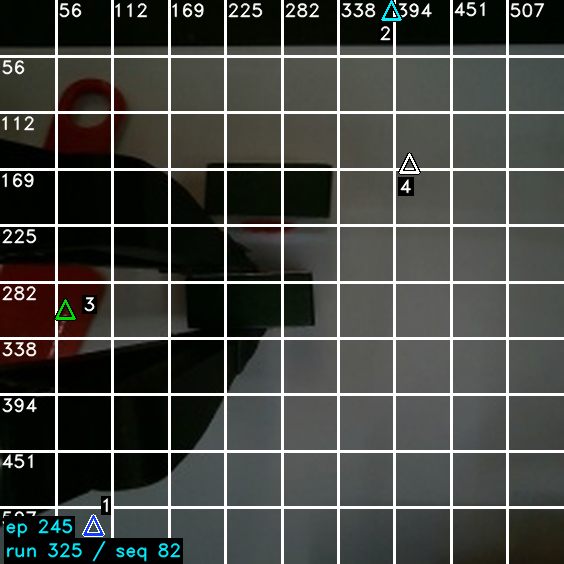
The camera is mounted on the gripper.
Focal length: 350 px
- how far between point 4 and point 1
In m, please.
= 0.208
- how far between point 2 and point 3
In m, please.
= 0.187
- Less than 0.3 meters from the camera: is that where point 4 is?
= Yes.
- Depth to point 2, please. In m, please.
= 0.164
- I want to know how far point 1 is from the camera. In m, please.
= 0.166
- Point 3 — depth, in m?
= 0.167
